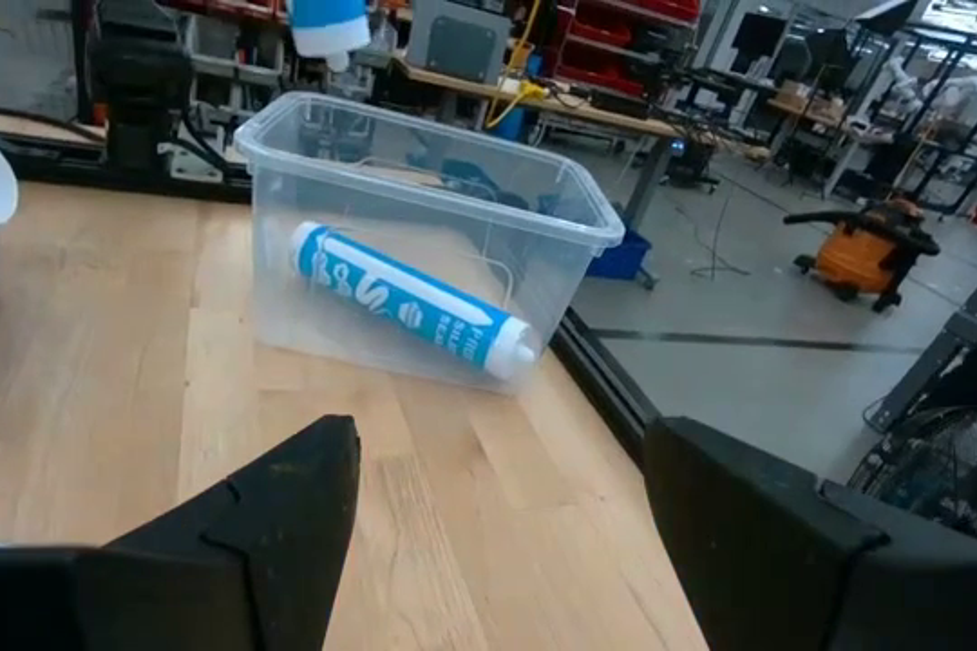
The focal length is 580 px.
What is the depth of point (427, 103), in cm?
242.5
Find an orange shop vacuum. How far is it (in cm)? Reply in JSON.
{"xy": [872, 246], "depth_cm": 331.5}
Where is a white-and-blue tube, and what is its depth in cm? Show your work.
Position in the image: (375, 281)
Edges: (292, 237), (533, 361)
Size in the image = sqrt((533 - 292)^2 + (361 - 237)^2) = 271 px
True size ≈ 18.9 cm
Depth = focal length * true size / size in the image = 580 * 18.9 / 271 = 40.5 cm
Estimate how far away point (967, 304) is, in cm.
208.7
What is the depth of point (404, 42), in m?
2.23
